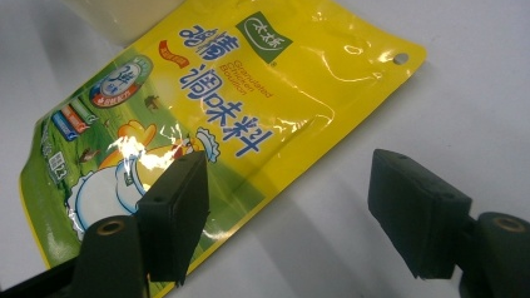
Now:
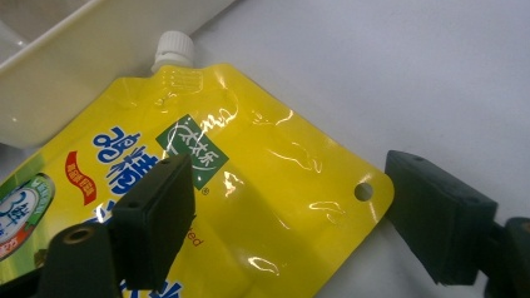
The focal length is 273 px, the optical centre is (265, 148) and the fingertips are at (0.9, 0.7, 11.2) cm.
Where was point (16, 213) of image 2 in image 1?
[125, 77]
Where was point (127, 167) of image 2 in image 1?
[213, 44]
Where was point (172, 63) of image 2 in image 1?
out of view
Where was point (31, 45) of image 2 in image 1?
out of view
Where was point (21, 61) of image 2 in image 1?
out of view
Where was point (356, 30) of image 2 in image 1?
out of view
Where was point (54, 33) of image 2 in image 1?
out of view
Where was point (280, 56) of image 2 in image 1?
out of view
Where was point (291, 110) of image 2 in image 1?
[345, 9]
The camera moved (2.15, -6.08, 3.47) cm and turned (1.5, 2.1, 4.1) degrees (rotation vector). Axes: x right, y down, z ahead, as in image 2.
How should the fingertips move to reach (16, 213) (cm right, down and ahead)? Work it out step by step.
Same point in image 1: (125, 77)
Lens distortion: small
Without the rotation = (125, 77) rotated by (-1.5, -2.1, -4.1) degrees = (108, 94)
Disparity in y = 94 - 213 = -119 px
Pixels from centre = 94 - 148 = -54 px
Depth = (focal length * move down - pixels from centre * move ahead) / disparity = (273 * (-6.08) - (-54) * 3.47) / (-119) = (-1659.84 - (-187.38)) / (-119) = -1472.46 / (-119) = 12.4 cm
Right of the camera = (x - centre x) * depth / focal length = (16 - 265) * 12.4 / 273 = -11.3 cm
Down from the camera = (y - centre y) * depth / focal length = (213 - 148) * 12.4 / 273 = 3.0 cm
From the fingertips = (right, down, depth) - fingertips = (-11.3, 3.0, 12.4) - (0.9, 0.7, 11.2) = (-12.2, 2.3, 1.2) cm
Between the fingers? no
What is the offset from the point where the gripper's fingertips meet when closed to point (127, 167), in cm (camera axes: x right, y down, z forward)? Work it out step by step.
Same point in image 1: (213, 44)
Lens distortion: small
Without the rotation = (213, 44) rotated by (-1.5, -2.1, -4.1) degrees = (196, 56)
Disparity in y = 56 - 167 = -111 px
Pixels from centre = 56 - 148 = -92 px
Depth = (focal length * move down - pixels from centre * move ahead) / disparity = (273 * (-6.08) - (-92) * 3.47) / (-111) = (-1659.84 - (-319.24)) / (-111) = -1340.6 / (-111) = 12.1 cm
Right of the camera = (x - centre x) * depth / focal length = (127 - 265) * 12.1 / 273 = -6.1 cm
Down from the camera = (y - centre y) * depth / focal length = (167 - 148) * 12.1 / 273 = 0.8 cm
From the fingertips = (right, down, depth) - fingertips = (-6.1, 0.8, 12.1) - (0.9, 0.7, 11.2) = (-7.0, 0.1, 0.9) cm
Between the fingers? no
